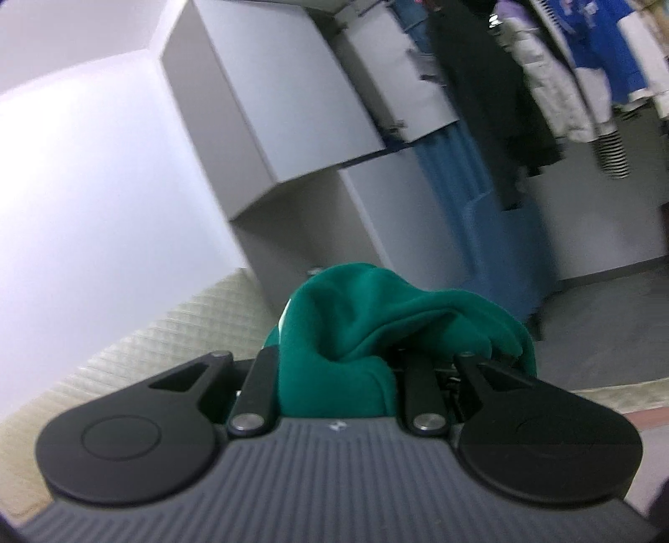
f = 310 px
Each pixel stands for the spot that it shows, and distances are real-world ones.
measured distance point <224, 252> to point <174, 210>:
0.3m
straight-line distance point <526, 214> to point <318, 73>:
1.4m
point <526, 214> depth from viewpoint:
1.5m
viewer distance to point <174, 210>:
1.3m
closer to viewer point <224, 252> vs point <489, 244>:
point <489, 244>
straight-line distance point <204, 226> to point <489, 244>:
1.3m
